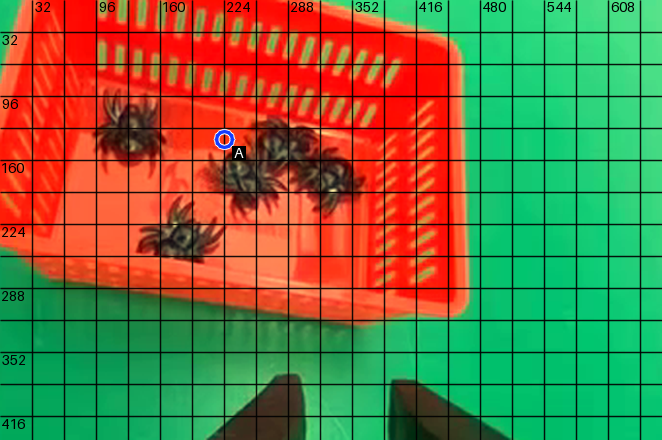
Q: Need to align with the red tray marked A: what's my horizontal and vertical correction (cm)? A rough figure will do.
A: left: 4, up: 2
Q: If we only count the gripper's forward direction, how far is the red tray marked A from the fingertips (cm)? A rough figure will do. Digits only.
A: 17
